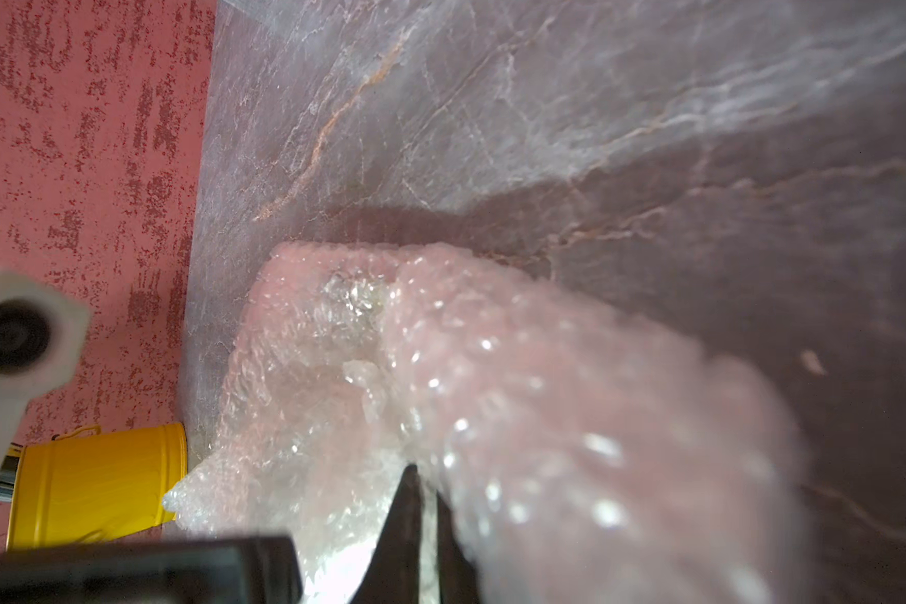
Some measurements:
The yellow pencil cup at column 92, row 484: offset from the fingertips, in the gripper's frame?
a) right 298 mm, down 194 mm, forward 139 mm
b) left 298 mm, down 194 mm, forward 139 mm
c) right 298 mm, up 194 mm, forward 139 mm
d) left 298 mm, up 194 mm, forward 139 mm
b

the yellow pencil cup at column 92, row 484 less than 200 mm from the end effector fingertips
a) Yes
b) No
b

